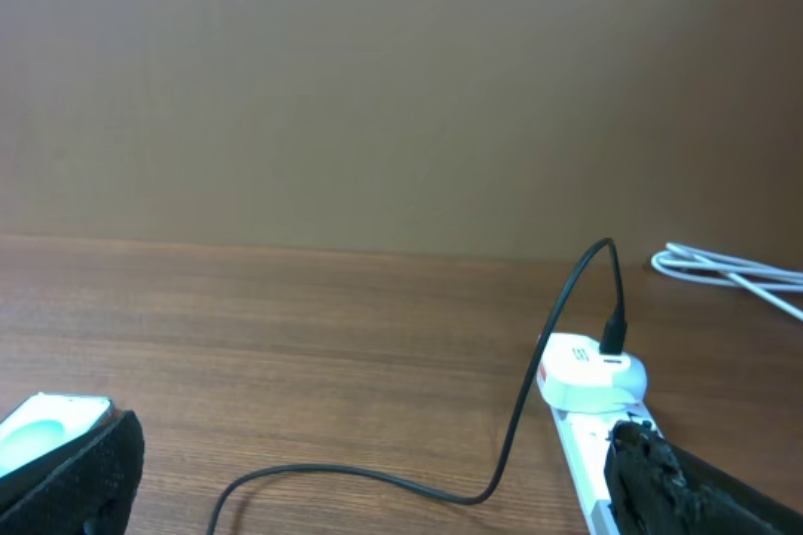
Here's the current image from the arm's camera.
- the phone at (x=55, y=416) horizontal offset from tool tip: 9 inches to the left
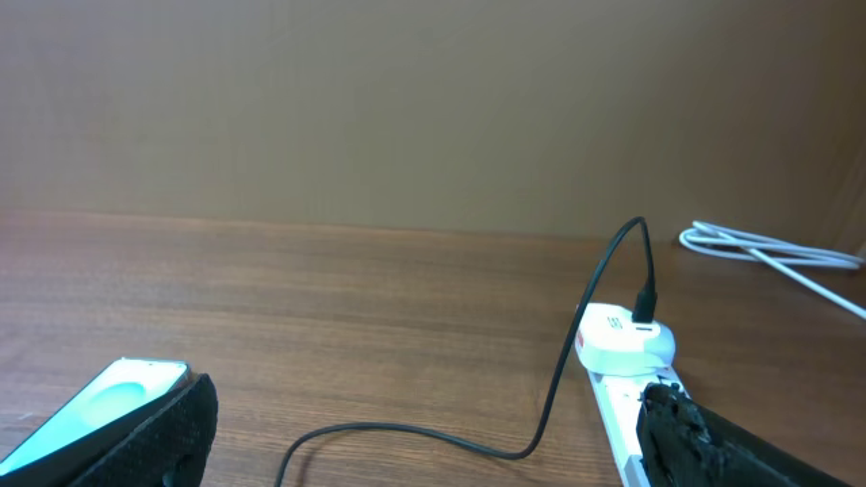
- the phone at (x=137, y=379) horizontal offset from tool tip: 9 inches to the left
